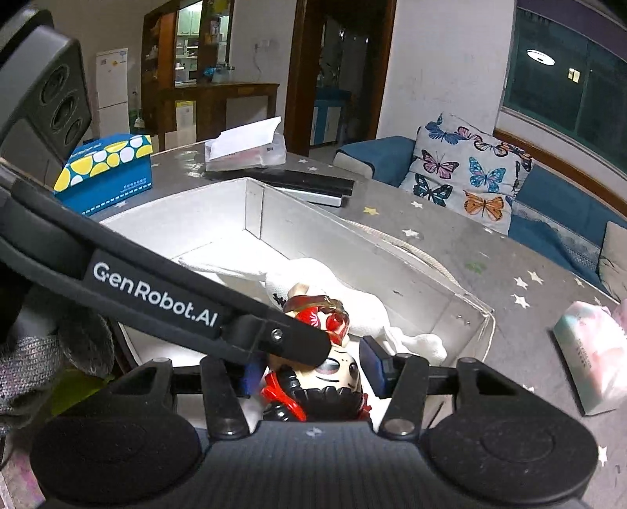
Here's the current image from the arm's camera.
For this image, determine the depth of the black-and-red figurine. Answer in a sentence.
=> Seen from the camera, the black-and-red figurine lies at a depth of 0.124 m.
In this picture, how far from the camera is the blue tissue box? Answer in a sentence.
=> The camera sees the blue tissue box at a depth of 0.350 m.
Which is nearer to the camera, would you say: the point at <472, 148> or the point at <154, 67>? Answer in a sentence.
=> Between the point at <154, 67> and the point at <472, 148>, the nearer to the camera turns out to be the point at <472, 148>.
Camera-to-point at <469, 99> range? Answer in a sentence.
=> Measured from the camera, the point at <469, 99> is 1.433 m away.
